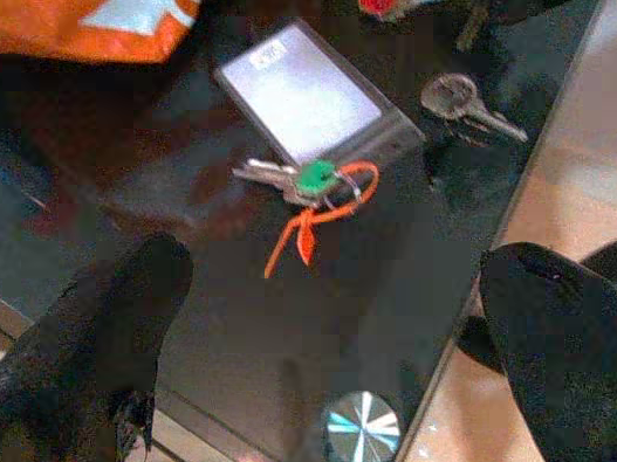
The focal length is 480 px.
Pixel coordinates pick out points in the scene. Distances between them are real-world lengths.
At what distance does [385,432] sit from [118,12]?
22.4cm

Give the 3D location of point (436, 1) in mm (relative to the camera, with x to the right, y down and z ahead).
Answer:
(70, -127, 264)

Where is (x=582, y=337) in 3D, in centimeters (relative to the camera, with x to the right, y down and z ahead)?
(4.0, 1.6, 7.2)

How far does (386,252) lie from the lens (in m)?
0.221

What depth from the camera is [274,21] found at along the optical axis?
0.266 m

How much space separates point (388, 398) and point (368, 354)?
0.019 metres

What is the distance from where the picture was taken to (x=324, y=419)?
0.656 ft

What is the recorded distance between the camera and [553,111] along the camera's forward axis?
0.241m

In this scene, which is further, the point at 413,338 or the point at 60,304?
the point at 413,338

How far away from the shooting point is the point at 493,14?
0.247 metres

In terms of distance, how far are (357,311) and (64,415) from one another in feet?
0.537

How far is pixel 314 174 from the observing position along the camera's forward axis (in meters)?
0.221

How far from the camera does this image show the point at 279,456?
197 mm

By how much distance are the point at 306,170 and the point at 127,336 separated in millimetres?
160

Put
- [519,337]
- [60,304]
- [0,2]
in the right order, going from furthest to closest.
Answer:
[0,2] → [519,337] → [60,304]

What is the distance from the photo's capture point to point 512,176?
230 millimetres

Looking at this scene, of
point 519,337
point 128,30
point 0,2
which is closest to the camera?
point 519,337

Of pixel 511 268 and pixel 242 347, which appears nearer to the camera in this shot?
pixel 511 268

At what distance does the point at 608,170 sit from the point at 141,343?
106.6 centimetres

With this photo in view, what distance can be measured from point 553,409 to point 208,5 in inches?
10.63

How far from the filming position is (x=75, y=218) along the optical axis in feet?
0.782

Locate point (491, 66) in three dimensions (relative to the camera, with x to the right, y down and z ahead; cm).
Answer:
(9.4, -8.5, 25.0)

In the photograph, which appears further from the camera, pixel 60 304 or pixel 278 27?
pixel 278 27
